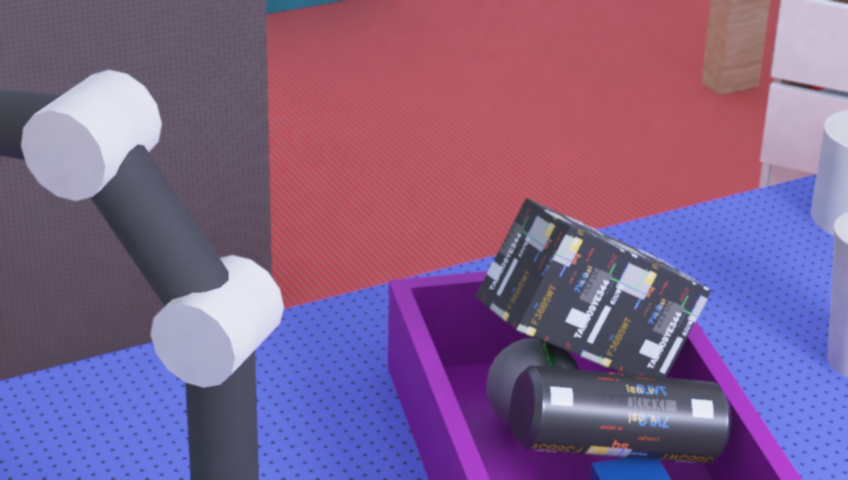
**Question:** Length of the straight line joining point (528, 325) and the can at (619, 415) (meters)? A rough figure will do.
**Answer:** Roughly 0.09 m in a straight line.

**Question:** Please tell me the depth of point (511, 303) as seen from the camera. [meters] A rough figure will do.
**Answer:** It's about 1.13 m away.

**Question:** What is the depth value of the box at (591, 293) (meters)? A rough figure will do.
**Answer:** Somewhere near 1.13 m.

